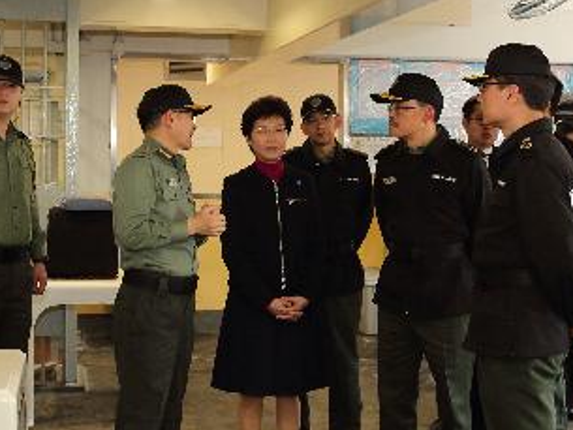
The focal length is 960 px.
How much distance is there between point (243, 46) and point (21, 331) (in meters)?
5.32

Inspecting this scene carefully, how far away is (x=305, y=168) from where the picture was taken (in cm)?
436

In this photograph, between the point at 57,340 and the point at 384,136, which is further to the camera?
the point at 384,136

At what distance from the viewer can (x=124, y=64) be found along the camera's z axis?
9033 mm

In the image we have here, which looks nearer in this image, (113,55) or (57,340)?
(57,340)

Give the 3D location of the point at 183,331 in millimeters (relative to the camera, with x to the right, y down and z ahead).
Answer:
(-370, 412, 3443)

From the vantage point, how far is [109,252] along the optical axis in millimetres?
5337

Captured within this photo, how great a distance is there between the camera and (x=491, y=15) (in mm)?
8604

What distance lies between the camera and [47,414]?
17.3 ft

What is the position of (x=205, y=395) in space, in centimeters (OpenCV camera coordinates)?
(-49, 107, 579)

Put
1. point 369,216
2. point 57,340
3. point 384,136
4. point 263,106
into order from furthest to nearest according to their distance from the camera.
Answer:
point 384,136
point 57,340
point 369,216
point 263,106

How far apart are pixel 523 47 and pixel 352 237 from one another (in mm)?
1593

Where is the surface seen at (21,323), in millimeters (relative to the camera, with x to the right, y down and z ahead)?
(-1103, 450, 3998)

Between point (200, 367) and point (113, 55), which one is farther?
point (113, 55)

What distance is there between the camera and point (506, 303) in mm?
2889

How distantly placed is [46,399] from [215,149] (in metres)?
3.67

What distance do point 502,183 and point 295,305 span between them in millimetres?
1057

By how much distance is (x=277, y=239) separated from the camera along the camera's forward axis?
12.2ft

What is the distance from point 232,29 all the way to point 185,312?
4673 mm

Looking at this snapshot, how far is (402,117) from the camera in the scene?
373cm

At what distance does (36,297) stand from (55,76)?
280 cm

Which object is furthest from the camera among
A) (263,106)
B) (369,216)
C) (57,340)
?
(57,340)

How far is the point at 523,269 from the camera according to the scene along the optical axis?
2.89 meters
